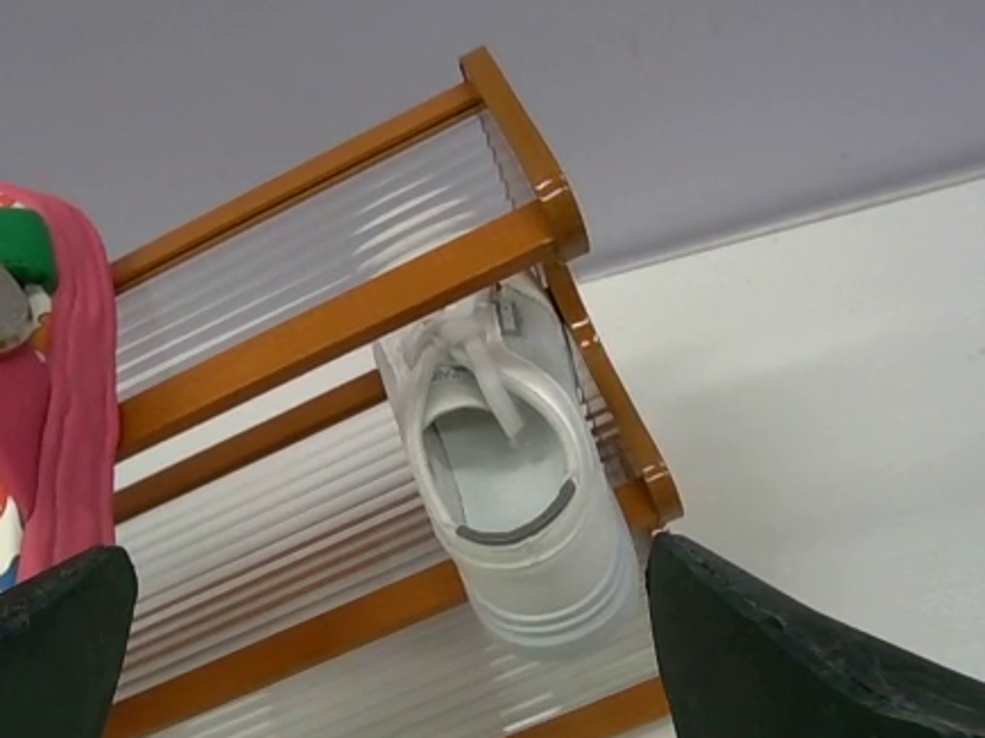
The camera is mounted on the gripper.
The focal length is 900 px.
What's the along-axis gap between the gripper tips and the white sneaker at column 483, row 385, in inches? Approx. 6.4 inches
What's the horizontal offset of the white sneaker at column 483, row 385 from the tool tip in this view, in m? Right by 0.031 metres
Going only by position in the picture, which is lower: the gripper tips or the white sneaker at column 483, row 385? The gripper tips
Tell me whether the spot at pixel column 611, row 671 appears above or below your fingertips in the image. Below
